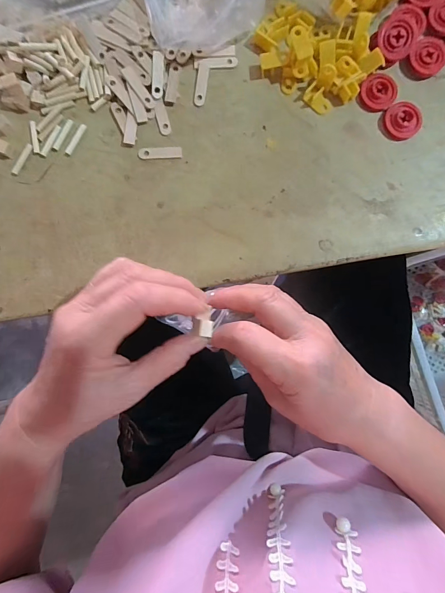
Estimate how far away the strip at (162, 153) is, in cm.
28.4
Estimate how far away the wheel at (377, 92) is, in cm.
28.1
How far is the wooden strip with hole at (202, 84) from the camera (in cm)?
28.5
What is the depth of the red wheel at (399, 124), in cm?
28.1
